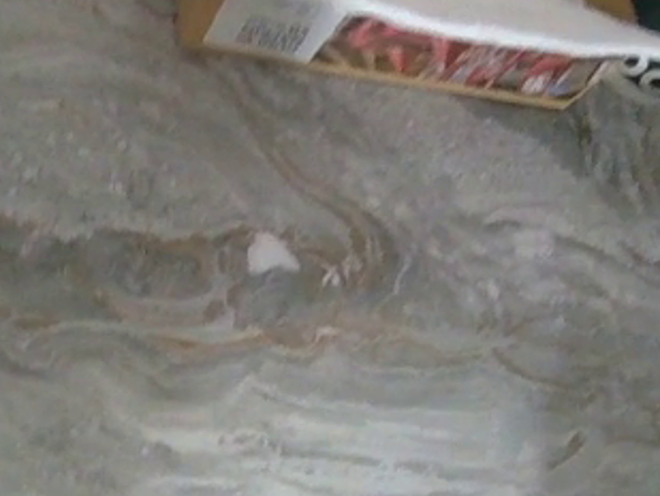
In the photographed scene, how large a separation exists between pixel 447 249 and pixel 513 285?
3.5 centimetres

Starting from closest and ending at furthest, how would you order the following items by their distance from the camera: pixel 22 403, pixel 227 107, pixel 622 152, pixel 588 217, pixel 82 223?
pixel 22 403, pixel 82 223, pixel 227 107, pixel 588 217, pixel 622 152

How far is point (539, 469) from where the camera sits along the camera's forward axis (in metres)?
0.353

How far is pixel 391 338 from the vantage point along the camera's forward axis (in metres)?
0.345

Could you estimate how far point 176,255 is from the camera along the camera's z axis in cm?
31.7

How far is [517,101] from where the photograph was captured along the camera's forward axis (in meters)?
0.423

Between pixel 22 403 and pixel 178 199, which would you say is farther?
pixel 178 199

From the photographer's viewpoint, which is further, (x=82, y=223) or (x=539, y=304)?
(x=539, y=304)

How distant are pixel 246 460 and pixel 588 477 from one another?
0.491 feet

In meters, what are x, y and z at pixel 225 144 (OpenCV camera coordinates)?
(-0.044, -0.043, 0.344)

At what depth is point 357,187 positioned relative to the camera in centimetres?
36.5

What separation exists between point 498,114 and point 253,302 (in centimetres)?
17.1

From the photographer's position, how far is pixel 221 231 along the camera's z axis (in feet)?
1.078

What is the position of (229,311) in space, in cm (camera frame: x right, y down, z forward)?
(-3.8, 2.3, 31.8)

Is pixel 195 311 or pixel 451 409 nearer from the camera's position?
pixel 195 311

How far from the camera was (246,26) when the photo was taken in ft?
1.113

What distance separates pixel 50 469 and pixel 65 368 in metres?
0.032

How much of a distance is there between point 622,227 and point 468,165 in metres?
0.090

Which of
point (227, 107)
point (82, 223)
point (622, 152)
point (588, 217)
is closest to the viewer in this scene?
point (82, 223)

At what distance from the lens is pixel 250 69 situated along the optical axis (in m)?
0.363

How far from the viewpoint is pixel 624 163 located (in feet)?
1.458

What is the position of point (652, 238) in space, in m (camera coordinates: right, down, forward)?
(0.162, -0.006, 0.432)

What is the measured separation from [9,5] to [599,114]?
0.303m
